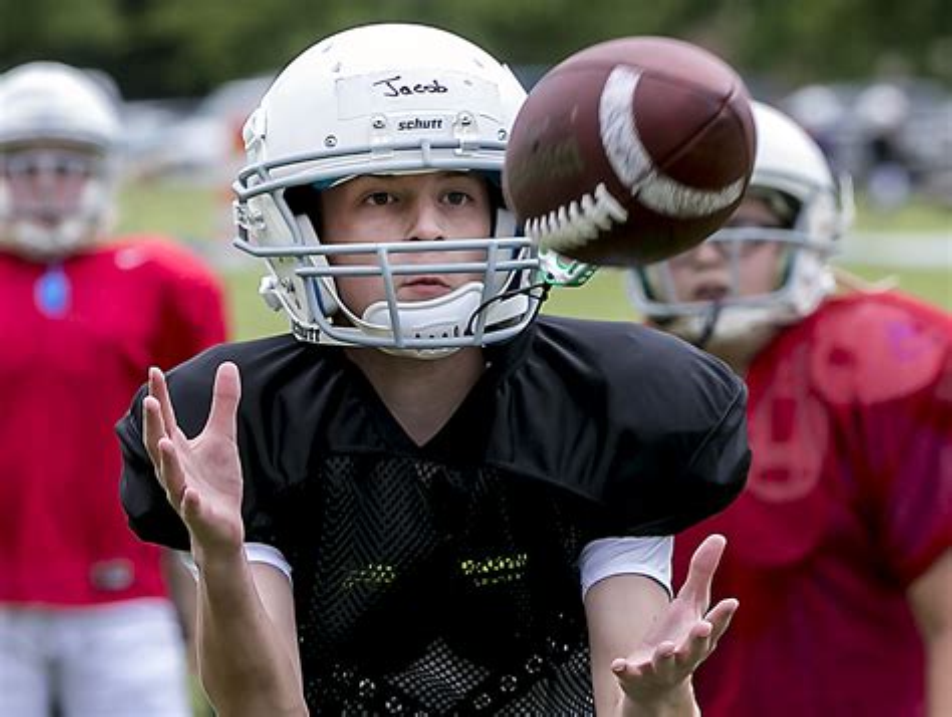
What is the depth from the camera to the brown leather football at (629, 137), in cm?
513.3
